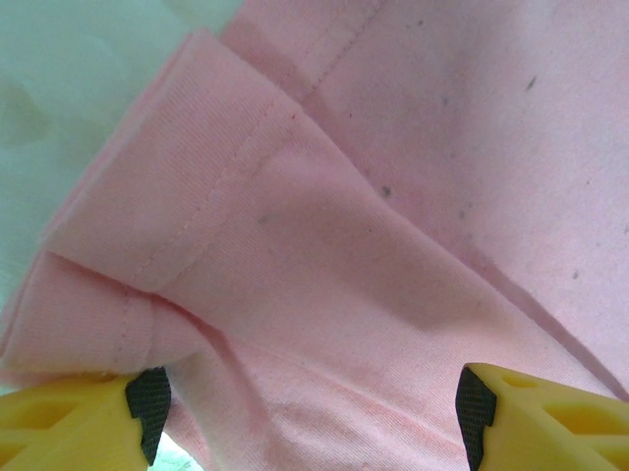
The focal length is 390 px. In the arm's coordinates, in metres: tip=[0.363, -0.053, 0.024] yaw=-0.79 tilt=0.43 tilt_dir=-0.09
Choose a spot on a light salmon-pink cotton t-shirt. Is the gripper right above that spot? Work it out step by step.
Light salmon-pink cotton t-shirt: at (355, 198)
Going straight down, the gripper lands at: (298, 360)
Error right in the picture ≈ 0.014 m
Error up in the picture ≈ 0.042 m
Picture right, in the arm's axes = (cos(yaw), sin(yaw)) = (cos(-0.79), sin(-0.79)) = (0.704, -0.710)
Picture up, in the arm's axes = (-sin(yaw), cos(yaw)) = (0.710, 0.704)
Move = error right × picture right + error up × picture up = 0.014 × (0.704, -0.710) + 0.042 × (0.710, 0.704) = (0.040, 0.020) m
Goal = tip + move = (0.363, -0.053) + (0.040, 0.020) = (0.403, -0.033) m
Length of the move = √(0.040² + 0.020²) = 0.045 m
Lined up (within 0.02 m)? 0.045 ≥ 0.02, so no
